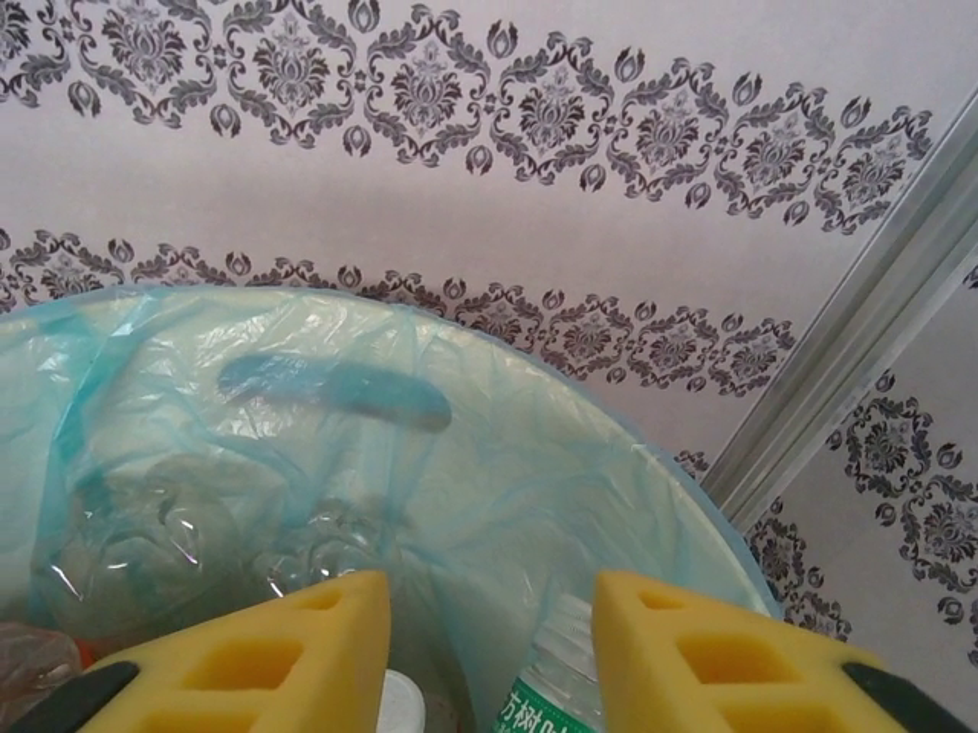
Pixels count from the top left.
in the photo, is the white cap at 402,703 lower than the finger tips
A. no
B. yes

B.

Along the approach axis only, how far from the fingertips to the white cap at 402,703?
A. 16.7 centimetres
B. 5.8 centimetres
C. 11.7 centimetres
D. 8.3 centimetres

B.

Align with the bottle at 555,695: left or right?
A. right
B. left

A.

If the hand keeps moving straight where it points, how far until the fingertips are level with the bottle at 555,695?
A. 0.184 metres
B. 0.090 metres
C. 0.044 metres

C.

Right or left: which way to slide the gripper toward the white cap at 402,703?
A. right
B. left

B.

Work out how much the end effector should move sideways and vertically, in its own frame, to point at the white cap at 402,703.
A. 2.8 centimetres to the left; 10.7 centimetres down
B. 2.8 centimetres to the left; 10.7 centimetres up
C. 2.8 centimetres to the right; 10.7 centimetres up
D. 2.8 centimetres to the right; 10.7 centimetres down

A.

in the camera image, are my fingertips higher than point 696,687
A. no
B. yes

B.

